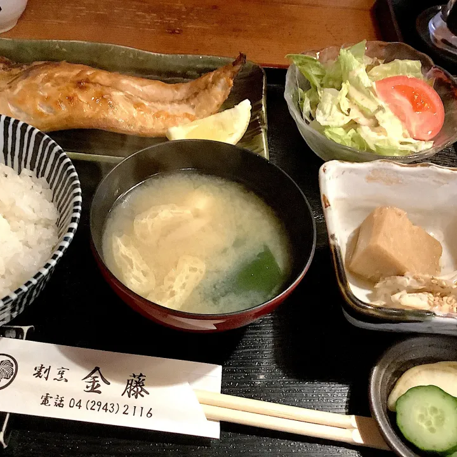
Q1. The lemon wedge — how long is it, in inches? Leave out the unit.
A1. 2.2

Q2. Would you mind estimating how wide the red rim of soup bowl is, in inches? Leave out the unit.
A2. 3.6

Q3. What is the depth value of the red rim of soup bowl, in inches? Leave out the unit.
A3. 9.7

Q4. Not the length, the width: how wide is the wooden chopstick @ (292, 419), in inches? Leave out the unit.
A4. 0.5

